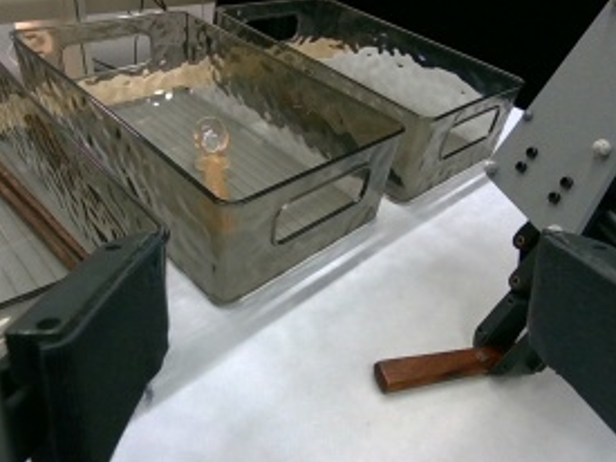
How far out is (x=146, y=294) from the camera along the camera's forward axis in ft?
0.296

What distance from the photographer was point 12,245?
29.2 centimetres

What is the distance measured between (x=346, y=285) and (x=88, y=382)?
247 millimetres

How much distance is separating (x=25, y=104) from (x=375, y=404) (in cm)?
27.2

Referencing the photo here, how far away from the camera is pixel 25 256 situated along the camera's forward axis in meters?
0.286

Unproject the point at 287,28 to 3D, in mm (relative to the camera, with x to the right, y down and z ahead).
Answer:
(-23, -232, 551)

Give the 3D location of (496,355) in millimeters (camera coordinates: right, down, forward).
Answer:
(105, 69, 271)

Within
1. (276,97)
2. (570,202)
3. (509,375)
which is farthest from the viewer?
(276,97)

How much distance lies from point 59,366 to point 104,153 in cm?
27.3

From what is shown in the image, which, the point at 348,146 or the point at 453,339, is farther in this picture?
the point at 348,146

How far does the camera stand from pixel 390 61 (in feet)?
1.702

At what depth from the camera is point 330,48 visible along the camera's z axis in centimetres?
57.2

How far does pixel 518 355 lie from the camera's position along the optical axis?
0.256 m

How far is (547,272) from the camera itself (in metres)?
0.088

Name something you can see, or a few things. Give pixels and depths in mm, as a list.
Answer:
- handle (424, 366): 258 mm

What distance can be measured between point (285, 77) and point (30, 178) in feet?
0.662

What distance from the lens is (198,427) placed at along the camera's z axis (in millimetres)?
226

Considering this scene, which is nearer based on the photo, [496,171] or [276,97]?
[496,171]
